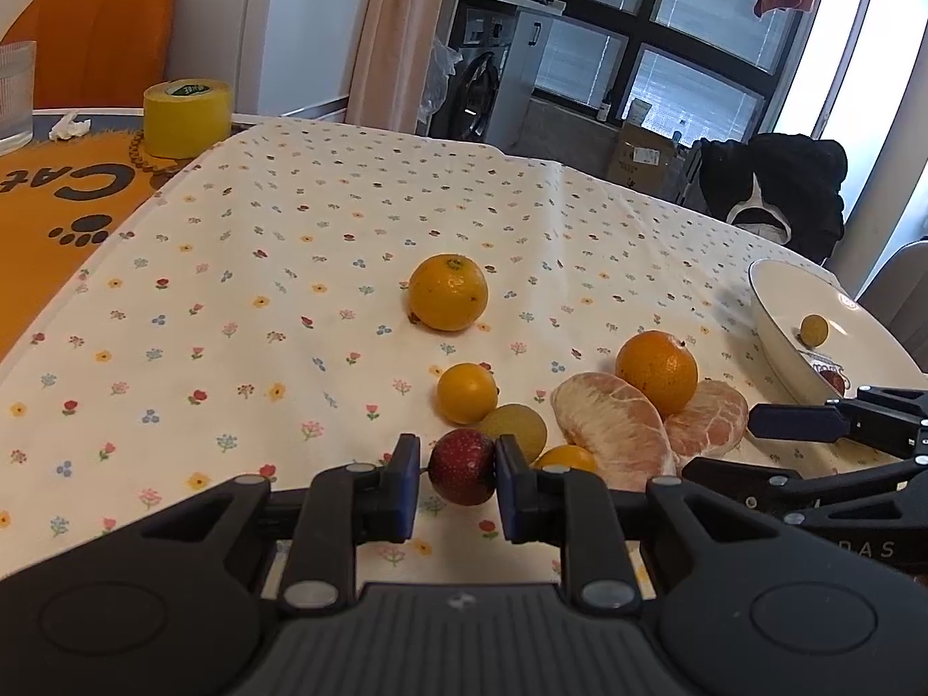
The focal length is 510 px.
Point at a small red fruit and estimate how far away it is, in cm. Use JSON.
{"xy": [463, 456], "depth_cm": 13.7}
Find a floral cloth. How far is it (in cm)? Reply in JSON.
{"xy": [235, 334], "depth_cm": 21.0}
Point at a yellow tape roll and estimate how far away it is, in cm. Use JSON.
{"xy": [186, 115], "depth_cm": 33.4}
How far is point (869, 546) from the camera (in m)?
0.108
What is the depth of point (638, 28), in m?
2.279
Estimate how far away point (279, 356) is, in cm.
19.5
